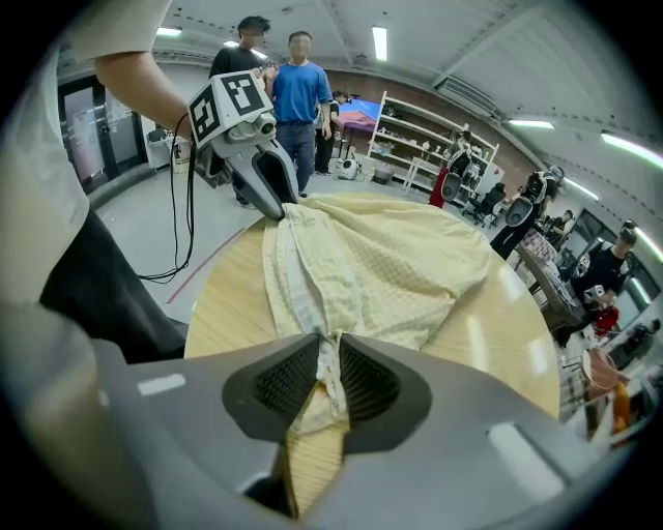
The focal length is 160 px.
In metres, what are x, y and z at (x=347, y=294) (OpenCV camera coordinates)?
(0.014, 0.032, 0.139)

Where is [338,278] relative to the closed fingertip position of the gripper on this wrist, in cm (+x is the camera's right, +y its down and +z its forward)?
(1.3, -3.4, 4.3)

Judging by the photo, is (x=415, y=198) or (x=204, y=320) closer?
(x=204, y=320)

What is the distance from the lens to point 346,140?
352.8 cm

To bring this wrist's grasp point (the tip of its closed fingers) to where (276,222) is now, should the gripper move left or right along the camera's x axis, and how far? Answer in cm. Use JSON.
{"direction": "left", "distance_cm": 6.7}

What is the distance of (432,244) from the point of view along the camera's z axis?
0.688 feet

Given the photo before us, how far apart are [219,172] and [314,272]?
0.209 meters

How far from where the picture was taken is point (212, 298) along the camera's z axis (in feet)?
0.420

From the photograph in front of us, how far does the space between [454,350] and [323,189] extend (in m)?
2.472

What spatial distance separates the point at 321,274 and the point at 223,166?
0.677ft

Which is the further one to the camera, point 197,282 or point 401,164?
point 401,164

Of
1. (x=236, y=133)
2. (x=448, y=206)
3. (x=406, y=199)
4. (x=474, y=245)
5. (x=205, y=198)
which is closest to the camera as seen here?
(x=236, y=133)

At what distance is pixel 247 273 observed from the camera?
0.491 feet

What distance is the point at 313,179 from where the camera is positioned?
8.424 feet

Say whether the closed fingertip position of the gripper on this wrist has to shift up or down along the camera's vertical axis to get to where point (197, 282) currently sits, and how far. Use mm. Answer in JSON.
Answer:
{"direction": "down", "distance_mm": 106}

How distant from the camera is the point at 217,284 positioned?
0.138 meters

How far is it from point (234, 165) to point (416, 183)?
4516mm

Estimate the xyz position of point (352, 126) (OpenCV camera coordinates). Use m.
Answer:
(0.510, -3.218, 3.120)

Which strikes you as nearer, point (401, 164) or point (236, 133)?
point (236, 133)

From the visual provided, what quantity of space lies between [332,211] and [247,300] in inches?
6.76

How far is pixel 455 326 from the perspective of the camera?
0.137 m

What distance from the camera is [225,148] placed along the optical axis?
14.5cm

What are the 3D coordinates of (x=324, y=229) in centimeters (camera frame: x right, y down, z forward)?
(-0.9, -3.9, 20.1)

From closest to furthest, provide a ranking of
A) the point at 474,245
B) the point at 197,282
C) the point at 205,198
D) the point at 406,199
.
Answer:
the point at 474,245
the point at 197,282
the point at 205,198
the point at 406,199

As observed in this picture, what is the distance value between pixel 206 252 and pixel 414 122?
4.900 m

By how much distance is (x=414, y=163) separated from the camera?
2662mm

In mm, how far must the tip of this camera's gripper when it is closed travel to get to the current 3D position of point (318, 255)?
84
